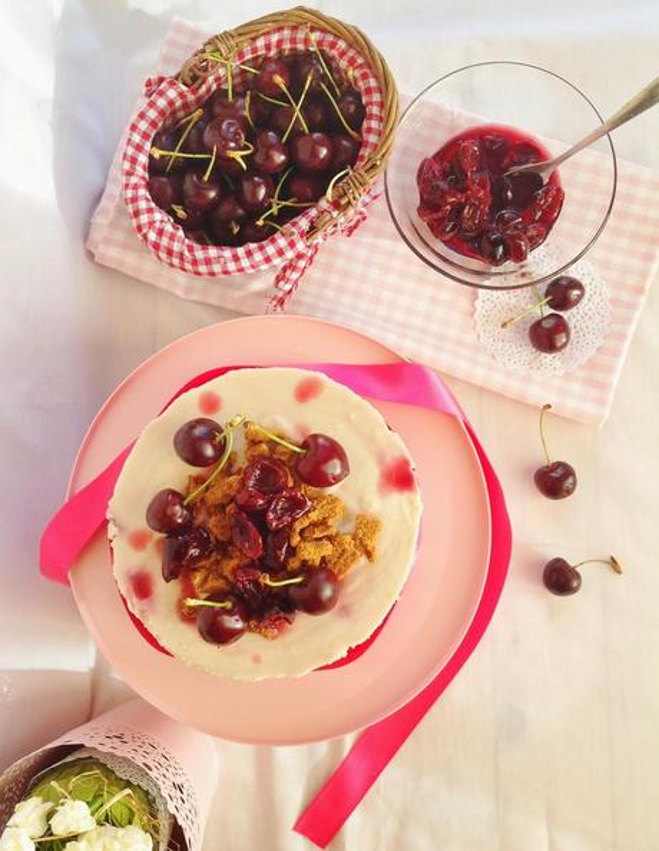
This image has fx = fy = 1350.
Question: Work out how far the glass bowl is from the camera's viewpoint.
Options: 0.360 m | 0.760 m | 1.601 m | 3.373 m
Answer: 0.760 m

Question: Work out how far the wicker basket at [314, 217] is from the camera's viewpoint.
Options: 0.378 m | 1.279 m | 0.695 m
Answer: 0.695 m

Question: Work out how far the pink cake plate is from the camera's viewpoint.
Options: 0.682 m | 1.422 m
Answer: 0.682 m

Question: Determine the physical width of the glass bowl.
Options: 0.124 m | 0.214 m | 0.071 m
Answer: 0.124 m

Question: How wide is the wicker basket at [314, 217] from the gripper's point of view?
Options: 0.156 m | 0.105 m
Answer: 0.156 m

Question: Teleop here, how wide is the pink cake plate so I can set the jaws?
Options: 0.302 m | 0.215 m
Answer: 0.215 m

